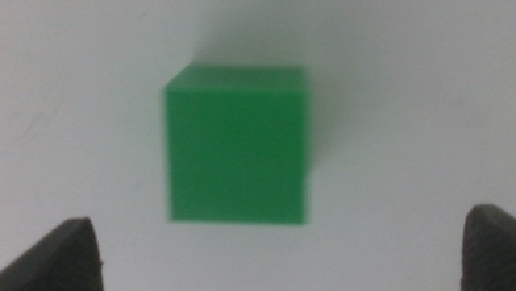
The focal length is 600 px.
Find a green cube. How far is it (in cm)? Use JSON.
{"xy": [238, 145], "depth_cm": 20.3}
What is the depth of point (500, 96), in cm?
24.3
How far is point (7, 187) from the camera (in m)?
0.264
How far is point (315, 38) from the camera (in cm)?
24.4
